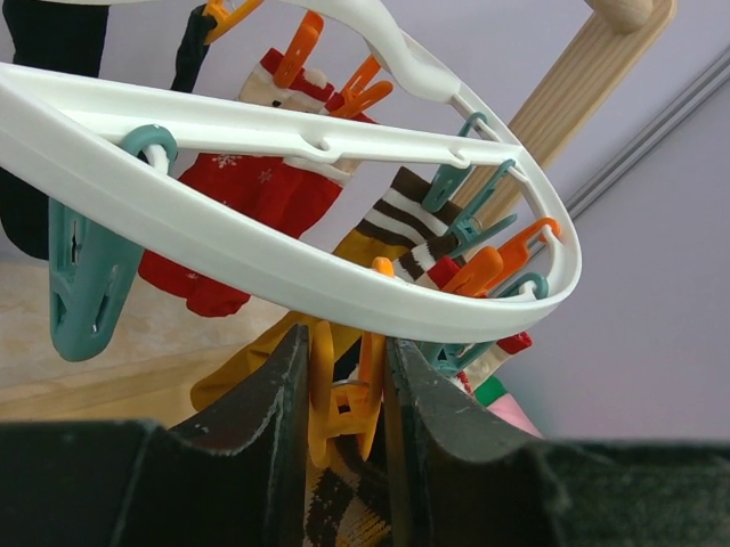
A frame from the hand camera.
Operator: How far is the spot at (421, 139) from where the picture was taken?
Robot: 21.1 centimeters.
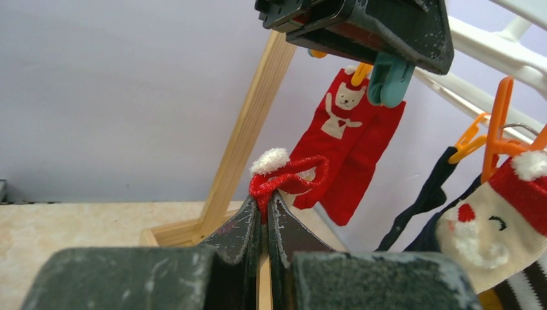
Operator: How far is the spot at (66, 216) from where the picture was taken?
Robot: 51.0 centimeters.
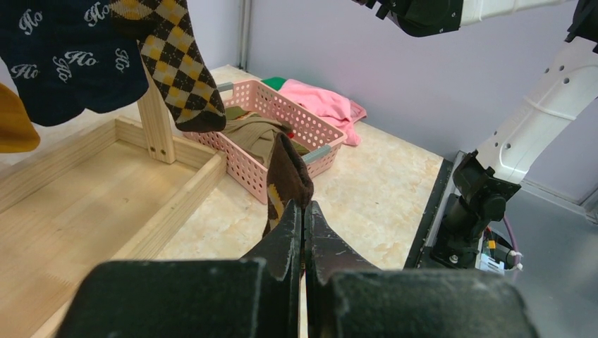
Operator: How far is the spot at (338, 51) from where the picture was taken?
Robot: 85.5 centimeters.
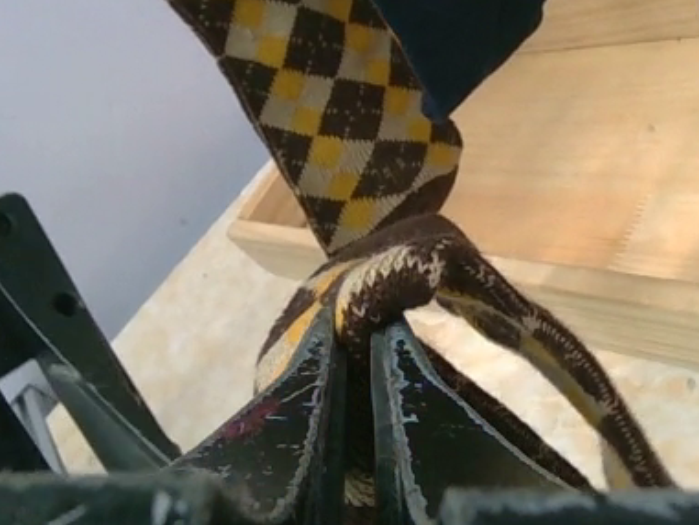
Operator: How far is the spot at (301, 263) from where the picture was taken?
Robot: 56.5 centimeters.
